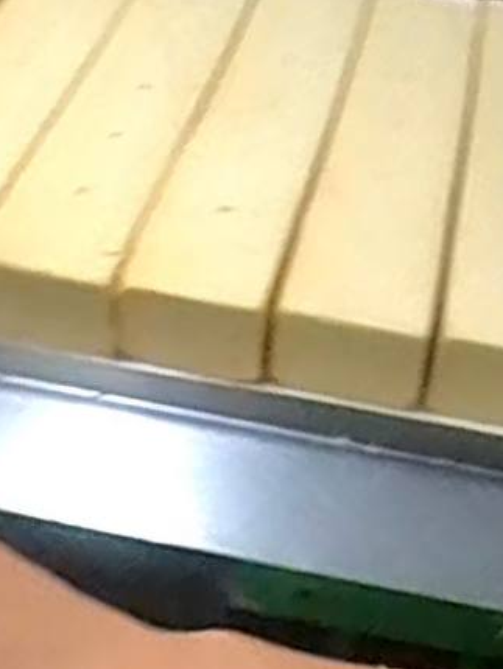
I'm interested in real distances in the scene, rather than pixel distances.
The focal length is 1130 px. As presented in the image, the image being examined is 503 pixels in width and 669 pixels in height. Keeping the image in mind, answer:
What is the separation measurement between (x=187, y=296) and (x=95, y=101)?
18.9 centimetres

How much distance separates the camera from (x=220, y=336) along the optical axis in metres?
0.578

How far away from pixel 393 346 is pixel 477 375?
0.048 metres

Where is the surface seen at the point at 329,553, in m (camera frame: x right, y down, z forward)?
(0.036, 0.101, 0.522)

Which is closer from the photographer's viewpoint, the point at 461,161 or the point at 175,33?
the point at 461,161

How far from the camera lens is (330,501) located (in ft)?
1.747

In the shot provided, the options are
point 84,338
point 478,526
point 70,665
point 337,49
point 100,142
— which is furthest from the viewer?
point 337,49

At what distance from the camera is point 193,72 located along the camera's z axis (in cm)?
69.9

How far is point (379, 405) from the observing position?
572 mm

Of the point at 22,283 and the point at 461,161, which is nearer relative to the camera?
the point at 22,283

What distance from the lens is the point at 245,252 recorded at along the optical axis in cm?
58.9

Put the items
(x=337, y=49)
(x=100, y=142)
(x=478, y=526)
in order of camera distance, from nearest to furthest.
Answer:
(x=478, y=526) < (x=100, y=142) < (x=337, y=49)

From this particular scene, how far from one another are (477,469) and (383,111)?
0.806 feet

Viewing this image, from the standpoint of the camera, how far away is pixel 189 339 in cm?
58.6

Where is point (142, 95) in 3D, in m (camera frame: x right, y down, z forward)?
(-0.066, -0.146, 0.690)

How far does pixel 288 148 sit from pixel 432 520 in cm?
23.7

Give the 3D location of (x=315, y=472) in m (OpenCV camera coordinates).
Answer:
(0.031, 0.066, 0.543)

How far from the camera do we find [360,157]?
0.645m

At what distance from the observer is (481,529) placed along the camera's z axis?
52.4 cm

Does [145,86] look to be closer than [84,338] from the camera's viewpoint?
No

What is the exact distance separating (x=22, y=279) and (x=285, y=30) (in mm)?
276

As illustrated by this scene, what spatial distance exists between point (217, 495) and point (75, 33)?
1.120ft

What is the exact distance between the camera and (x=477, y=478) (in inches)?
21.86
